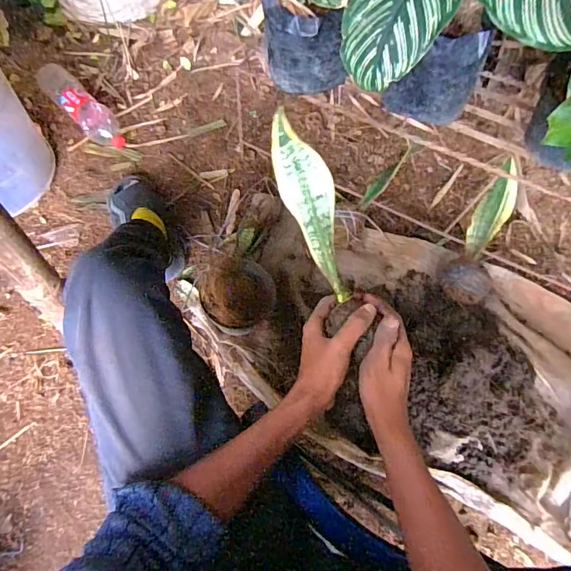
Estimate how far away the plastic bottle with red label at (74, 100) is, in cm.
110.5
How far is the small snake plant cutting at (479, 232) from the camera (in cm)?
87.0
